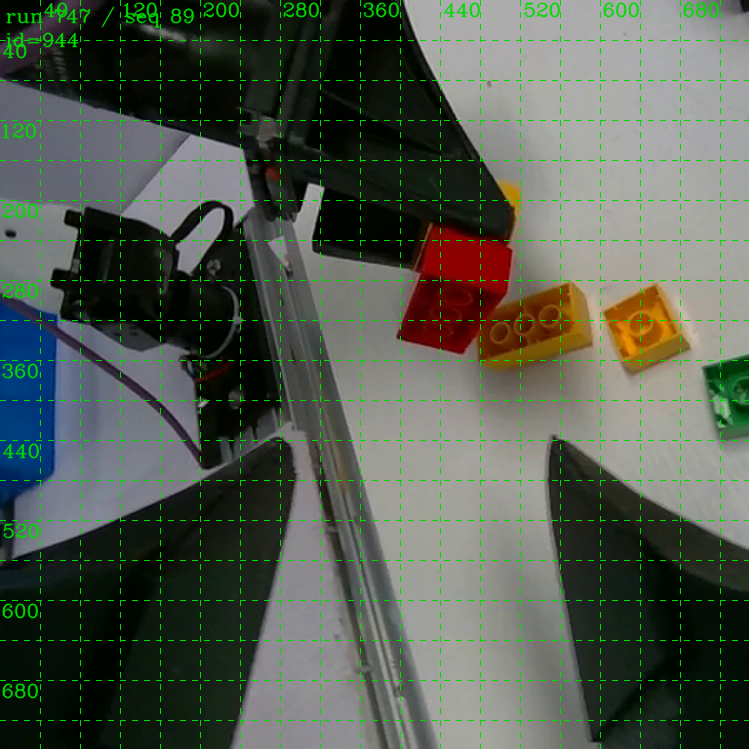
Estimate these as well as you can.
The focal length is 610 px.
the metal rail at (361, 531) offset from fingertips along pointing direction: 105 millimeters.
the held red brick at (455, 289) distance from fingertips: 88 millimeters.
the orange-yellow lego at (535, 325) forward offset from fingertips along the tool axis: 162 millimeters.
